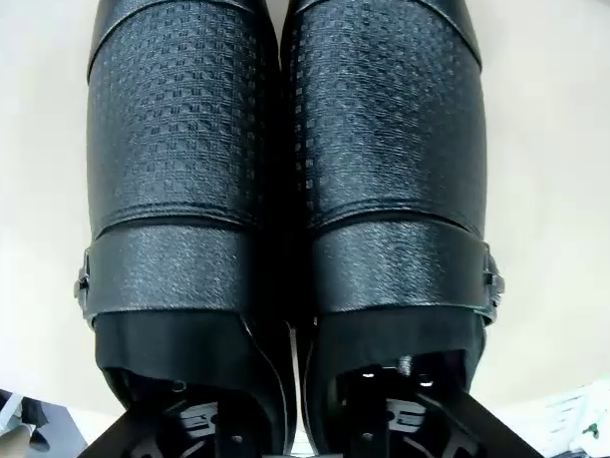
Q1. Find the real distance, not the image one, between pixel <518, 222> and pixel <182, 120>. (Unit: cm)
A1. approximately 18.0 cm

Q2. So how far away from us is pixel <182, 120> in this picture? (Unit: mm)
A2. approximately 94 mm

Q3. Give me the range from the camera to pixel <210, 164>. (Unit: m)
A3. approximately 0.094 m

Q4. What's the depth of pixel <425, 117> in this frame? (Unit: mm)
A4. approximately 103 mm

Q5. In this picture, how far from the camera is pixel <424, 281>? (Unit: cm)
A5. approximately 8.9 cm

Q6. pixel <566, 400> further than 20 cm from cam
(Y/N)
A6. Y

